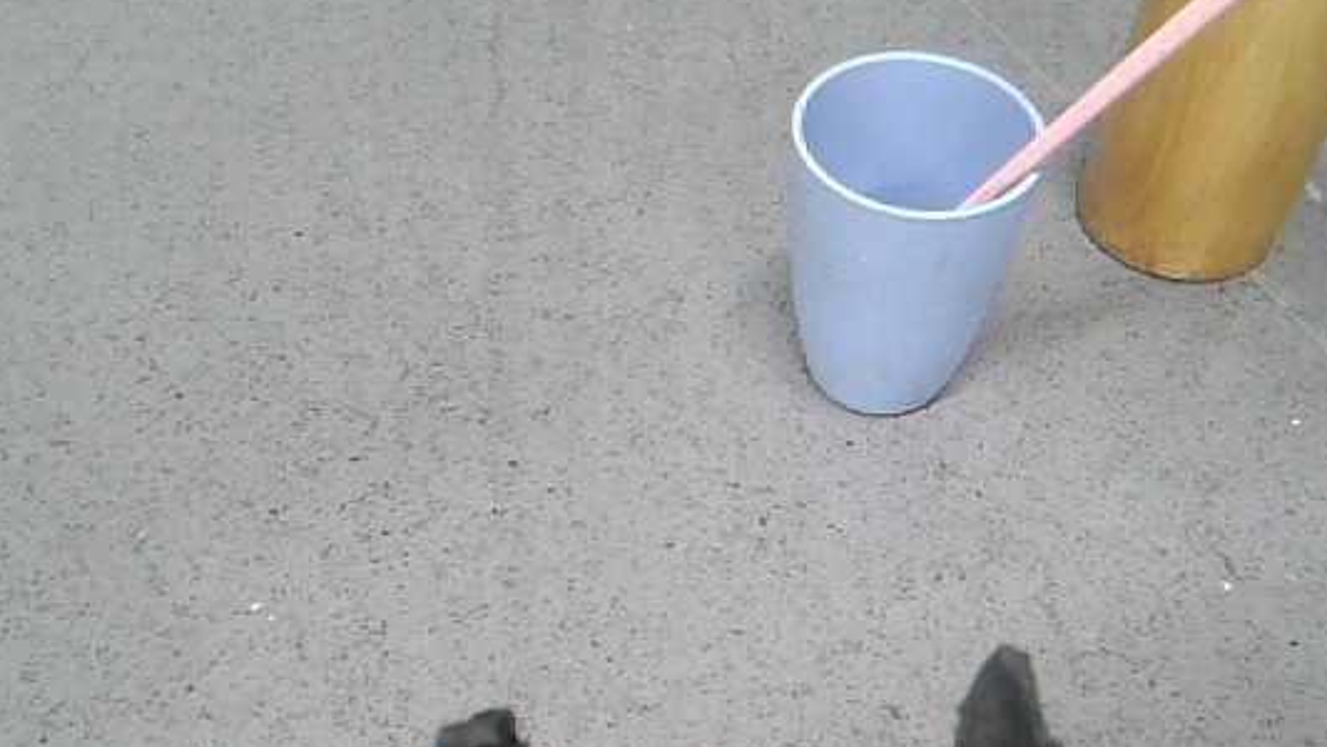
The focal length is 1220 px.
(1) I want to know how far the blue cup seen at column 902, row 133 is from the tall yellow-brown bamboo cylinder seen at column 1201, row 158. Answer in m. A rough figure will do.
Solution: 0.12 metres
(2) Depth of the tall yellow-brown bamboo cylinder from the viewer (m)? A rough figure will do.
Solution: 0.45 metres
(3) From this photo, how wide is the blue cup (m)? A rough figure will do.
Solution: 0.07 metres
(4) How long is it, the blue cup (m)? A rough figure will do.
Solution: 0.12 metres
